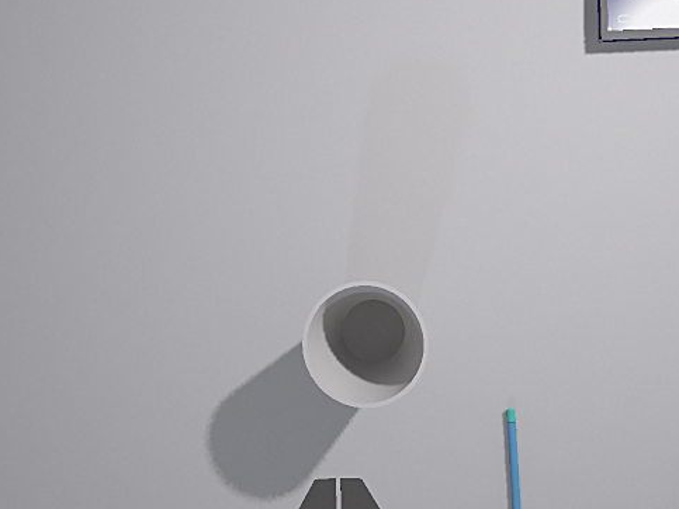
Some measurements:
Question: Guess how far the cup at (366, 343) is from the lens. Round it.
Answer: 50 cm.

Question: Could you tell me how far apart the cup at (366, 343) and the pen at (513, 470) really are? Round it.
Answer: 15 cm.

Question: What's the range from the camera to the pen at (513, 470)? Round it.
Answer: 48 cm.

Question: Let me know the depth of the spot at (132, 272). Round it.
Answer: 53 cm.

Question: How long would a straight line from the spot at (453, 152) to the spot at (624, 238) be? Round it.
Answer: 15 cm.

